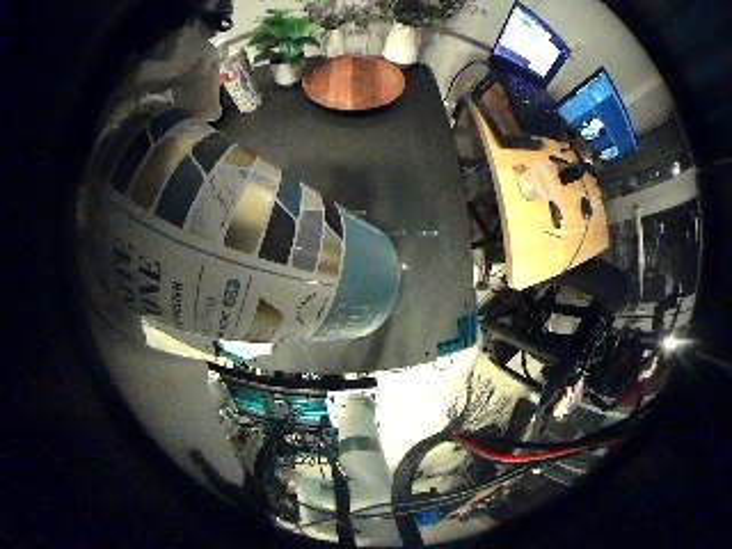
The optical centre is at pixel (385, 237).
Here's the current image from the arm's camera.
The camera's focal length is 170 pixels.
the spot at (360, 115) z-depth: 0.365 m
the spot at (447, 296) z-depth: 0.336 m
the spot at (497, 312) z-depth: 1.073 m
